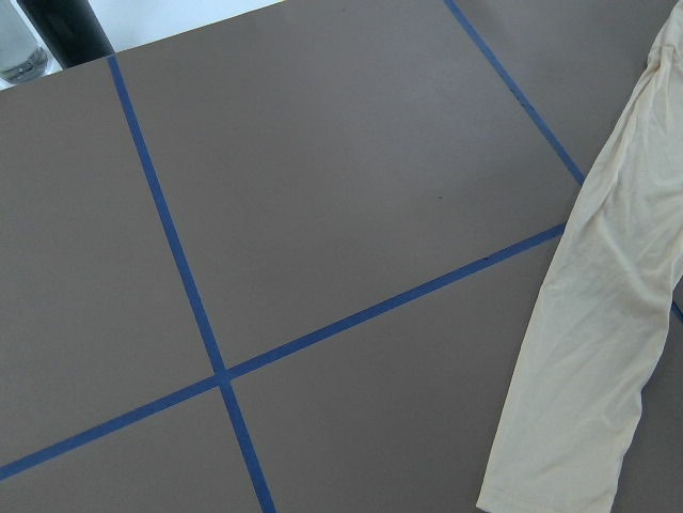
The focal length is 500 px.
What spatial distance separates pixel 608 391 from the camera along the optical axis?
42.1cm

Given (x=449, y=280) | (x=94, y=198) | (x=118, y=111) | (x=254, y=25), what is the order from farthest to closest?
(x=254, y=25)
(x=118, y=111)
(x=94, y=198)
(x=449, y=280)

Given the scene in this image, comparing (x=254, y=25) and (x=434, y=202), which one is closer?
(x=434, y=202)

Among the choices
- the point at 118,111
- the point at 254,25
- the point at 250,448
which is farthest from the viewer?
the point at 254,25

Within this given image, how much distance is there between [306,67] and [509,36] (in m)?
0.242

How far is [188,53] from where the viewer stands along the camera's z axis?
57.1cm

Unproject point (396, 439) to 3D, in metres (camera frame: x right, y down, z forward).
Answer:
(0.045, 0.149, 0.410)

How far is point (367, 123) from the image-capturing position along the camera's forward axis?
53.4cm

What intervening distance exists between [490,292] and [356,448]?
0.605ft

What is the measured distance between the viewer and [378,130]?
531 millimetres

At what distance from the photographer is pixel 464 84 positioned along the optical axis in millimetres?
556

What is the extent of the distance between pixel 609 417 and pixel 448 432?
135 millimetres

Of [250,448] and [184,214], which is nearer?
[250,448]

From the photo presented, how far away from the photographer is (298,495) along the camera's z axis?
0.394m

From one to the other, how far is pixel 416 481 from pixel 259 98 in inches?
16.24

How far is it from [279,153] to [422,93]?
17.4 cm

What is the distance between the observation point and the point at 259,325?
44.8 cm

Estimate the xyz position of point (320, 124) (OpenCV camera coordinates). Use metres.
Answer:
(-0.023, -0.145, 0.534)

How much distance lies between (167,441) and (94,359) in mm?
99

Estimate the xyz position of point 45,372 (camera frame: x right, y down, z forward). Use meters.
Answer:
(-0.258, 0.098, 0.430)

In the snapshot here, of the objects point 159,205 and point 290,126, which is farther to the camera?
point 290,126

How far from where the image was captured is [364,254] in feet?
1.558

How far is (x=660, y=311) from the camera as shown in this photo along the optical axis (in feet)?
1.459
